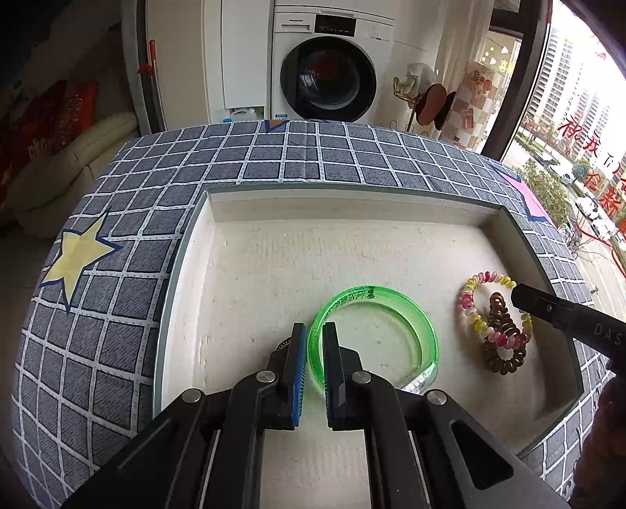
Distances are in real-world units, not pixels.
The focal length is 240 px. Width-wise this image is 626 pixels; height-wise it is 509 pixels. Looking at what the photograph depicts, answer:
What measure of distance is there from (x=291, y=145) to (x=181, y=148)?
15.7 cm

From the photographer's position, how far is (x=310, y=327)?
14.2 cm

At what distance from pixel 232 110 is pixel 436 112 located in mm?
1069

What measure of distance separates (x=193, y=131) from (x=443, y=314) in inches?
15.70

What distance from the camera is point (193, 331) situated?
0.426 feet

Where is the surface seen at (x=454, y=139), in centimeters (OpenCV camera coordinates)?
(60.0, -55.3, 80.8)

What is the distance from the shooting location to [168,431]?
0.046 meters

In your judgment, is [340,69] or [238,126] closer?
[238,126]

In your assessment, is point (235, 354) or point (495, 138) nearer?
point (235, 354)

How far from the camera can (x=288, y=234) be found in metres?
0.184

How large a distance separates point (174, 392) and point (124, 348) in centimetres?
6.5

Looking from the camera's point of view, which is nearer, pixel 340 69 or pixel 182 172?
pixel 182 172

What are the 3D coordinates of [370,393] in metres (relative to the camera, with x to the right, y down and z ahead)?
(0.017, 0.038, 0.065)

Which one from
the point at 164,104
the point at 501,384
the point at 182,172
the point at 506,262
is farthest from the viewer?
the point at 164,104

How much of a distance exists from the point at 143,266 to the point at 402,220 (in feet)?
0.740

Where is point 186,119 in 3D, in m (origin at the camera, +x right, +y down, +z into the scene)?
(-0.555, -0.636, 0.781)

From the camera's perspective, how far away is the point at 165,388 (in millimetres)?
88

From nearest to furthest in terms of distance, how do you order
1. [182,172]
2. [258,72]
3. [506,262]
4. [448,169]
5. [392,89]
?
[506,262]
[182,172]
[448,169]
[258,72]
[392,89]

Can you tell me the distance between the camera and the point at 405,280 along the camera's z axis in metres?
0.167

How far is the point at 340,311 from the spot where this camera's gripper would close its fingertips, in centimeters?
2.6

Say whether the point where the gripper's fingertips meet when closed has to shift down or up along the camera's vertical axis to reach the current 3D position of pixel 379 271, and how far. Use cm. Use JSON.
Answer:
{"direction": "up", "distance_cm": 3.2}

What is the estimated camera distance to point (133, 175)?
23.2 cm

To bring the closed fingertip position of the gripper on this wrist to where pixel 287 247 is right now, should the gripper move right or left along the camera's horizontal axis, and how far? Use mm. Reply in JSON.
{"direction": "left", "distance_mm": 20}

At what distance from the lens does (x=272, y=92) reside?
40.22 inches

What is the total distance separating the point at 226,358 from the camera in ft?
0.416

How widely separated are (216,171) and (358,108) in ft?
3.279

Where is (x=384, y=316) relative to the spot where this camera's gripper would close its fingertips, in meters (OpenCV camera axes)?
(0.044, -0.003, 0.018)
